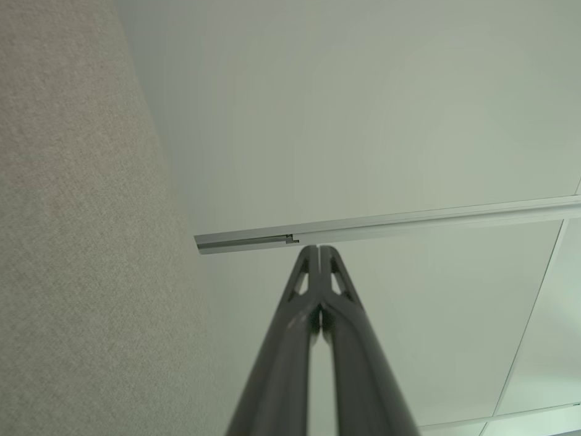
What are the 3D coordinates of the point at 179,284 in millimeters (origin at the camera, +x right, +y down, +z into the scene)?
(-132, 80, 378)

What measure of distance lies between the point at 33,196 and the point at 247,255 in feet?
2.172

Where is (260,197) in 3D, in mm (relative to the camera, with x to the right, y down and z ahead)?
(-70, -50, 752)

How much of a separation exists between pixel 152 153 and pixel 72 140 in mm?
140

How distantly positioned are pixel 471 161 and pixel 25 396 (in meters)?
0.811

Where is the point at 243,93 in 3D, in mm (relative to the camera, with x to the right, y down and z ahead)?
(-93, -252, 637)

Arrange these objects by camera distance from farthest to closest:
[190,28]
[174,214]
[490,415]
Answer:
[490,415], [190,28], [174,214]

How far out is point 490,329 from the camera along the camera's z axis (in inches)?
38.31

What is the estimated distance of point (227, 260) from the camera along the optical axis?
0.853m

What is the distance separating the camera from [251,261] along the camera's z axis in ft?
2.809

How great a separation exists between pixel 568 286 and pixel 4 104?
4.288ft

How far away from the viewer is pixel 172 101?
25.37 inches

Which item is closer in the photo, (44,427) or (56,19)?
(44,427)

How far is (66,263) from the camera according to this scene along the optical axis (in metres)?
0.212

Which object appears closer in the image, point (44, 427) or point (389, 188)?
point (44, 427)

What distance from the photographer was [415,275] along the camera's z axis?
86.6cm

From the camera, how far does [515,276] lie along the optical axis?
2.802 ft

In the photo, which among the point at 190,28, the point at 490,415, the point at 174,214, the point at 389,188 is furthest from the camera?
the point at 490,415

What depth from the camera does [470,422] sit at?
1.260 m

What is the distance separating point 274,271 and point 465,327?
691 millimetres

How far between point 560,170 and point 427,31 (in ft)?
1.622

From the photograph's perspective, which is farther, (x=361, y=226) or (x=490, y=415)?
(x=490, y=415)

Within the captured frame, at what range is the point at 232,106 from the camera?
648mm
